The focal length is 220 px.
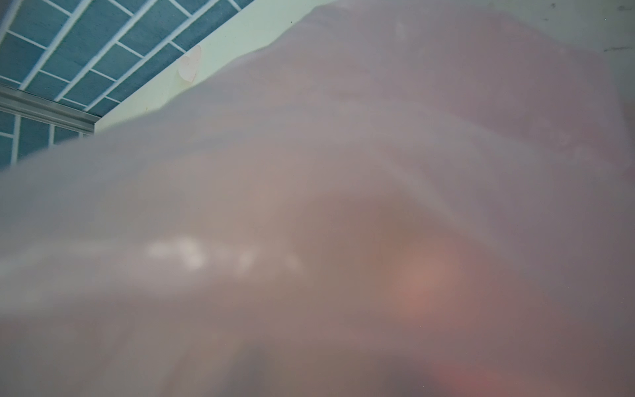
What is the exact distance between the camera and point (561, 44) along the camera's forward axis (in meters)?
0.139

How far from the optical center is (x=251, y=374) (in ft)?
0.235

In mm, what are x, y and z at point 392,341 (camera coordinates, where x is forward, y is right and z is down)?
(87, 27, 48)

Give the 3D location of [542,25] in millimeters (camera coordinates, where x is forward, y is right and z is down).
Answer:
(144, 141, -110)

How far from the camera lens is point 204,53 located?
307mm

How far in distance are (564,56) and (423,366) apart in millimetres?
189

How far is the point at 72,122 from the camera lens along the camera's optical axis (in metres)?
0.462

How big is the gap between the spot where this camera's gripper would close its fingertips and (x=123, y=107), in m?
0.527

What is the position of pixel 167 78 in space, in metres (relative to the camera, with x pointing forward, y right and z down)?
(0.347, -0.242, -0.187)

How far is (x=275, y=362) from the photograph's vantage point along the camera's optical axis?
0.099 metres

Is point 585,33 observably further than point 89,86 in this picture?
No

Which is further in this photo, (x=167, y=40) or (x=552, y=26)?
(x=167, y=40)

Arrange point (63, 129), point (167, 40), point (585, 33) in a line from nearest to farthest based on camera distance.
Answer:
1. point (585, 33)
2. point (167, 40)
3. point (63, 129)

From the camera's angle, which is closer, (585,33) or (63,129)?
(585,33)

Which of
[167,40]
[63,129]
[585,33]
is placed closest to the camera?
[585,33]

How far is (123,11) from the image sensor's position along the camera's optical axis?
0.298 m

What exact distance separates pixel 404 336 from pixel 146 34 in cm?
47.8

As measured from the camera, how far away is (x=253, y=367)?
0.242 ft

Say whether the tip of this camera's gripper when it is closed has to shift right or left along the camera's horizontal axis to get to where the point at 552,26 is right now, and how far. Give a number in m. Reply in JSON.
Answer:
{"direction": "right", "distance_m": 0.146}

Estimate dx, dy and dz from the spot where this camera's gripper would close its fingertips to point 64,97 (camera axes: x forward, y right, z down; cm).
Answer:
(33.7, -49.7, -25.0)

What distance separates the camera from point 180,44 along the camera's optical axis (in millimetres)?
353

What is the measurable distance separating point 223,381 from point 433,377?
0.314 ft

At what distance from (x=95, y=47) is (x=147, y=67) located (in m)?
0.062

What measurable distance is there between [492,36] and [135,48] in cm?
47.3

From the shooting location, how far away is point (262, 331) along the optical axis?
0.108m
